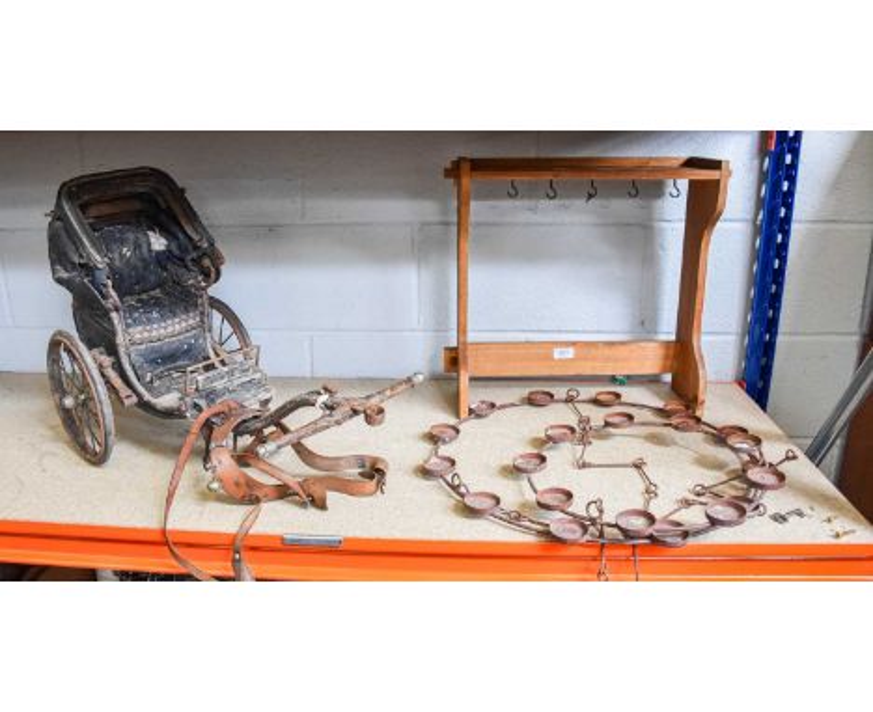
- Please, the length of the spoked wooden wheel at x=81, y=397 (m)? Answer in a sentence.
- Lengthwise, the spoked wooden wheel at x=81, y=397 comes in at around 0.24 m.
- In the real world, how wide is the leather harness at x=252, y=487 (m)? Answer in a sentence.
- The leather harness at x=252, y=487 is roughly 0.35 m across.
- gripper aperture needed for the blue metal upright post at x=771, y=261 (m)? Answer in a sentence.
- To grasp the blue metal upright post at x=771, y=261, the gripper must open about 0.06 m.
- Could you work out the distance between the oak shelf top at x=595, y=168 and the leather harness at x=252, y=487 (m)? Answer in a sentence.
- The actual distance between the oak shelf top at x=595, y=168 and the leather harness at x=252, y=487 is close to 0.80 m.
- Give the true size of the wooden shelf leg at x=463, y=286 along its longest axis. Report lengths in m. Answer in a sentence.
- Judging from the image, the wooden shelf leg at x=463, y=286 is about 0.46 m long.
- Give me a length estimate for the oak shelf top at x=595, y=168. Report lengths in m. Answer in a sentence.
- The overall length of the oak shelf top at x=595, y=168 works out to 0.50 m.
